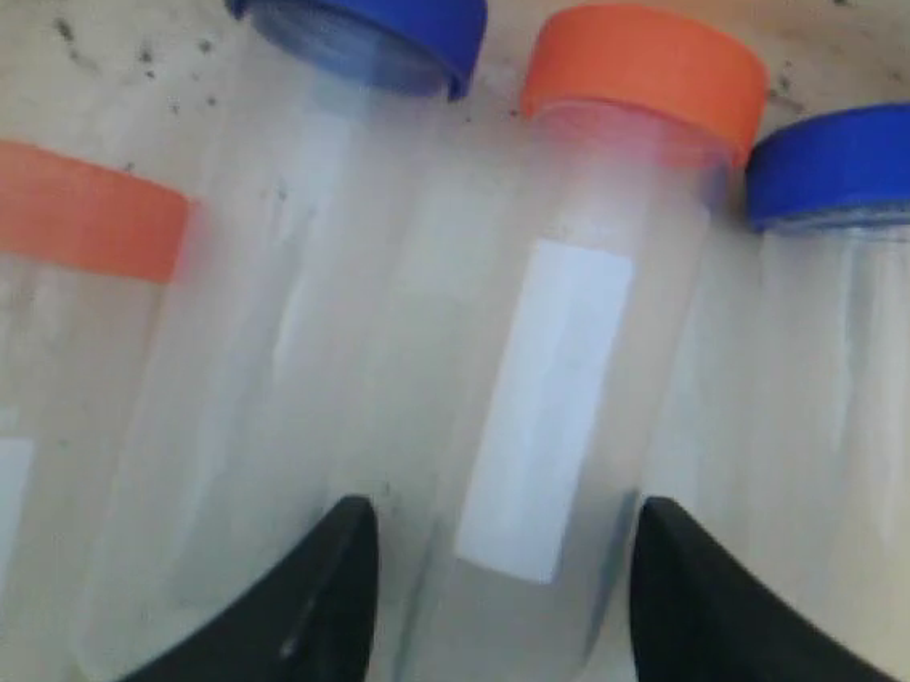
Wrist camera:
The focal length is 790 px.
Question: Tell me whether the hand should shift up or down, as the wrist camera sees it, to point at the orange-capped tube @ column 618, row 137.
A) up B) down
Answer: A)

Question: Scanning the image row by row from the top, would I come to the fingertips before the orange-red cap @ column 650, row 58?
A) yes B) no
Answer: B)

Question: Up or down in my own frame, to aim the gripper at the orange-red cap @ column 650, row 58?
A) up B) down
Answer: A)

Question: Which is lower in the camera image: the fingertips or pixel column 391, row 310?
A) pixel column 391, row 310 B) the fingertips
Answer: B)

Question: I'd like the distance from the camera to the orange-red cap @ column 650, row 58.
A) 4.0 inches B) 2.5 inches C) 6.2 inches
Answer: A)

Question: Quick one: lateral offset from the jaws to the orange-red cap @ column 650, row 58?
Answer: 0.7 inches to the right

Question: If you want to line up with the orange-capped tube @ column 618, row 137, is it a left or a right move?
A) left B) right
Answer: B)

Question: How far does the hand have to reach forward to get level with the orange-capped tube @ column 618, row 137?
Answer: 0.6 inches

